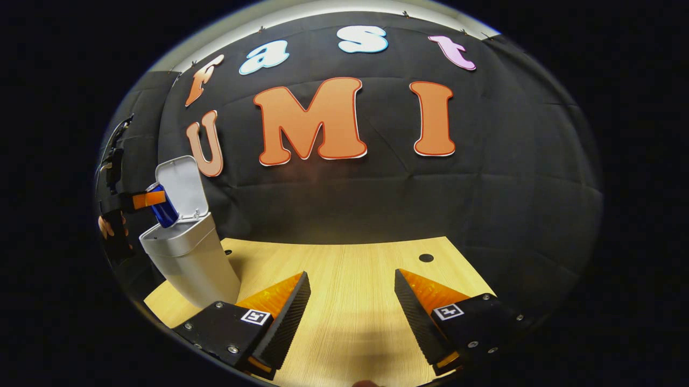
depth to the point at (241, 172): 55.2 cm.
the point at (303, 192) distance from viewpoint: 56.9 cm.
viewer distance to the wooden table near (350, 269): 50.6 cm.
